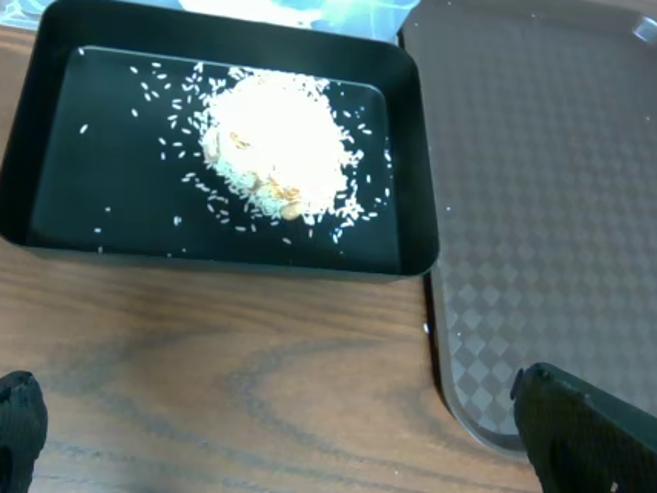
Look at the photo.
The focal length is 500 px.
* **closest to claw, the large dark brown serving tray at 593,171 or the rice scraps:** the rice scraps
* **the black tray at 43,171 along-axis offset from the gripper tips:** 236 millimetres
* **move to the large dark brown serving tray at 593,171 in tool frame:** 270 millimetres to the right; 77 millimetres down; 325 millimetres forward
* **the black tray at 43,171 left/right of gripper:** left
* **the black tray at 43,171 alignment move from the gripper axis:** 152 millimetres to the left; 44 millimetres down
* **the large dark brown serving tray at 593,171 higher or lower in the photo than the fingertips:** higher
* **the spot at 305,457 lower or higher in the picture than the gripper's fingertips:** lower
